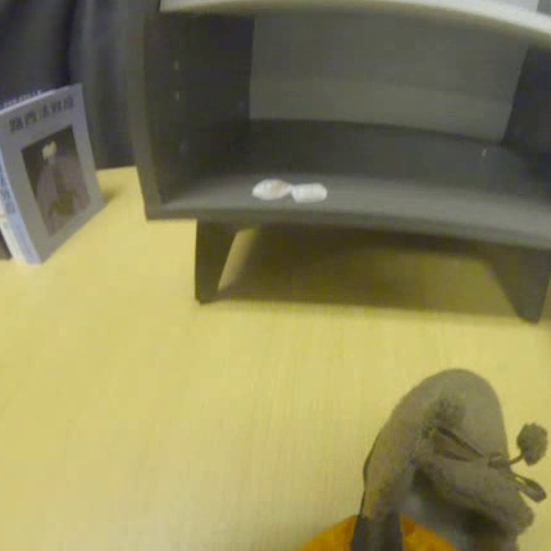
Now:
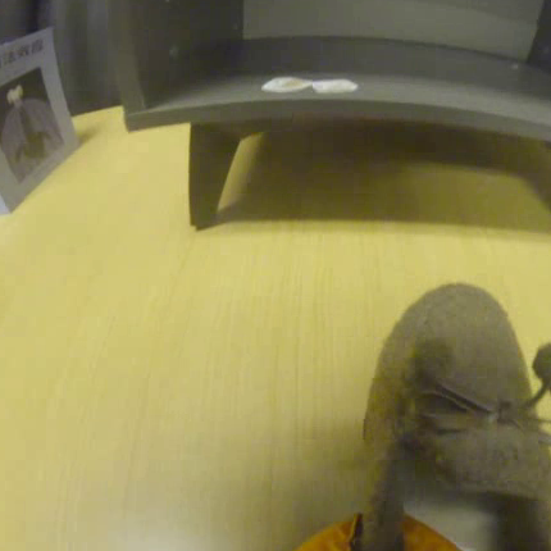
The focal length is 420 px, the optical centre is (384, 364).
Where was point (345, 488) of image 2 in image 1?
[295, 519]
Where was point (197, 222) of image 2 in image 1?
[201, 297]
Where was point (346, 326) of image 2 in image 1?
[311, 393]
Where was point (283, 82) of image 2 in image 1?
[270, 186]
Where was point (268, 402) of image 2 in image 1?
[243, 449]
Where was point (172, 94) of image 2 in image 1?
[181, 191]
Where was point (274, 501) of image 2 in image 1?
[240, 524]
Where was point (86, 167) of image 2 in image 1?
[109, 229]
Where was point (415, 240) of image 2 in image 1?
[378, 322]
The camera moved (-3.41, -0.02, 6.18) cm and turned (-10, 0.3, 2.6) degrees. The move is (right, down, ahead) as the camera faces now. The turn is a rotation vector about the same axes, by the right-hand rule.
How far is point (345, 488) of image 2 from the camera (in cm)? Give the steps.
Match in image 1: (295, 519)
Lens distortion: too large to triangulate
Depth by eye ≈ 20.1 cm
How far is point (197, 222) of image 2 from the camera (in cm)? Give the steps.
Match in image 1: (201, 297)
Lens distortion: too large to triangulate
Depth by eye ≈ 29.0 cm
